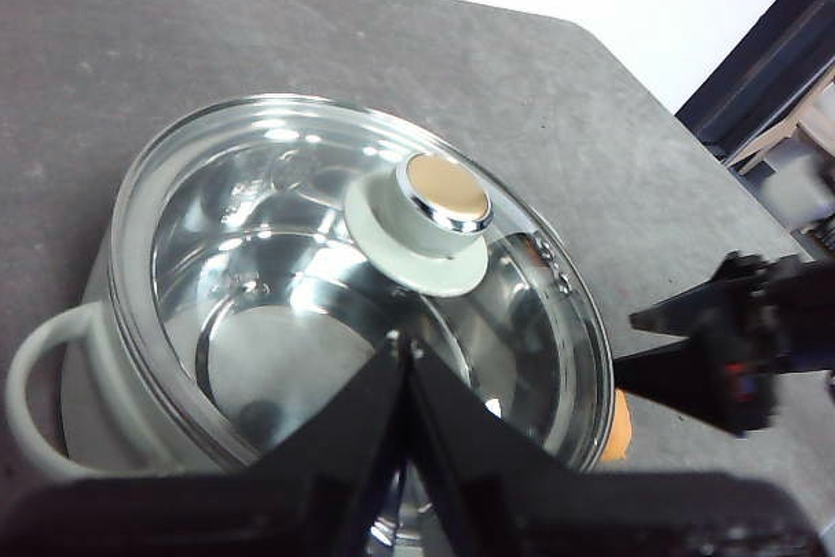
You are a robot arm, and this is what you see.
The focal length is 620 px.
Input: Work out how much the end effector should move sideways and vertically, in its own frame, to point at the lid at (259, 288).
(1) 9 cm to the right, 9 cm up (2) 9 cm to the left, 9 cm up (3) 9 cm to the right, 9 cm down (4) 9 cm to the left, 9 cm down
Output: (4) 9 cm to the left, 9 cm down
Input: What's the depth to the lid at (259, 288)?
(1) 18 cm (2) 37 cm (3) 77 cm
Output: (2) 37 cm
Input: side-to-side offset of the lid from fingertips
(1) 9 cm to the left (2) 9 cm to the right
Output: (1) 9 cm to the left
